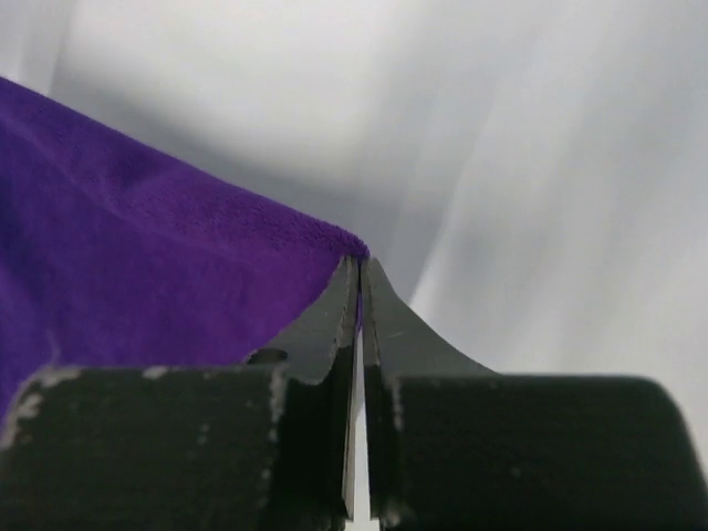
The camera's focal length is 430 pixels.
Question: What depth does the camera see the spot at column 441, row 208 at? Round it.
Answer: Depth: 0.23m.

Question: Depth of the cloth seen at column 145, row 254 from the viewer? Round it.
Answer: Roughly 0.25m from the viewpoint.

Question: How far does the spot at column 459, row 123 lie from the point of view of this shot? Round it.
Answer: The spot at column 459, row 123 sits about 0.23m away.

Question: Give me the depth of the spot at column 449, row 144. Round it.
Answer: Somewhere near 0.23m.

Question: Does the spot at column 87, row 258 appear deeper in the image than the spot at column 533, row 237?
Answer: Yep

